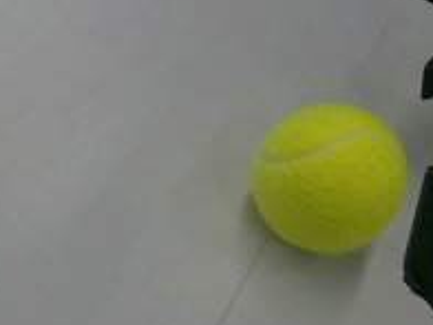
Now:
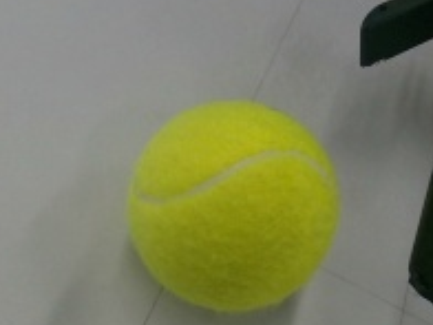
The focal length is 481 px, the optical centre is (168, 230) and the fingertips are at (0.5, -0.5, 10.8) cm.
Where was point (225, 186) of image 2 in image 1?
[334, 151]
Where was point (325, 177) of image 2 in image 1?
[400, 155]
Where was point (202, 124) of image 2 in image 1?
[317, 114]
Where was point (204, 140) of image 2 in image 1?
[319, 123]
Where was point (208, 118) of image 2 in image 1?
[321, 110]
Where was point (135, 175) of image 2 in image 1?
[263, 149]
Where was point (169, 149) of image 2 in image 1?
[292, 129]
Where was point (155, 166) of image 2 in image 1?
[282, 140]
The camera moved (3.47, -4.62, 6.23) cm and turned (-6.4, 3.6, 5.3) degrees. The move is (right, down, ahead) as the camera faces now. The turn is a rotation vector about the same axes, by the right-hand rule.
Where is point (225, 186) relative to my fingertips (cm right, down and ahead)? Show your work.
Match in image 1: (334, 151)
Lens distortion: small
With the camera's turn undone = (334, 151) rotated by (6.4, -3.6, -5.3) degrees = (294, 83)
Shift in y = 83 - 186 = -103 px
Pixels from centre = 83 - 230 = -147 px
Depth = (focal length * move down - pixels from centre * move ahead) / shift = (481 * (-4.62) - (-147) * 6.23) / (-103) = (-2222.22 - (-915.81)) / (-103) = -1306.41 / (-103) = 12.7 cm
Right of the camera = (x - centre x) * depth / focal length = (225 - 168) * 12.7 / 481 = 1.5 cm
Down from the camera = (y - centre y) * depth / focal length = (186 - 230) * 12.7 / 481 = -1.2 cm
Offset = (right, down, depth) - fingertips = (1.5, -1.2, 12.7) - (0.5, -0.5, 10.8) = (1.0, -0.7, 1.9) cm
Between the fingers? no
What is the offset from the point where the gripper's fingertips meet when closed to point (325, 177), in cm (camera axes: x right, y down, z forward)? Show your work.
Match in image 1: (400, 155)
Lens distortion: small
With the camera's turn undone = (400, 155) rotated by (6.4, -3.6, -5.3) degrees = (359, 82)
Shift in y = 82 - 177 = -95 px
Pixels from centre = 82 - 230 = -148 px
Depth = (focal length * move down - pixels from centre * move ahead) / shift = (481 * (-4.62) - (-148) * 6.23) / (-95) = (-2222.22 - (-922.04)) / (-95) = -1300.18 / (-95) = 13.7 cm
Right of the camera = (x - centre x) * depth / focal length = (325 - 168) * 13.7 / 481 = 4.5 cm
Down from the camera = (y - centre y) * depth / focal length = (177 - 230) * 13.7 / 481 = -1.5 cm
Offset = (right, down, depth) - fingertips = (4.5, -1.5, 13.7) - (0.5, -0.5, 10.8) = (4.0, -1.0, 2.9) cm
Between the fingers? no
